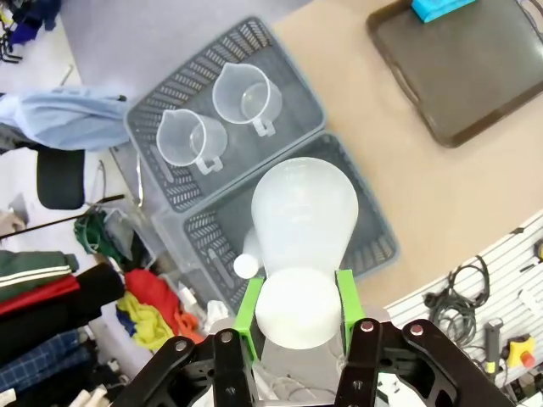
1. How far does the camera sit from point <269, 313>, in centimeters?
roughly 12.1cm
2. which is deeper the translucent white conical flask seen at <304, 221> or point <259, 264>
point <259, 264>
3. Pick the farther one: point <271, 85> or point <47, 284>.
point <47, 284>
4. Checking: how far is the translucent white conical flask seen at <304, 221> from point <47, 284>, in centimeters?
roughly 122.6cm
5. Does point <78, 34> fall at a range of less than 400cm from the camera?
yes
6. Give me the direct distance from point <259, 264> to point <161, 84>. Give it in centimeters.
roughly 34.8cm
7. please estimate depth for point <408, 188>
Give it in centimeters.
roughly 53.4cm
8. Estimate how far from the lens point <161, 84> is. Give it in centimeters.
roughly 47.7cm
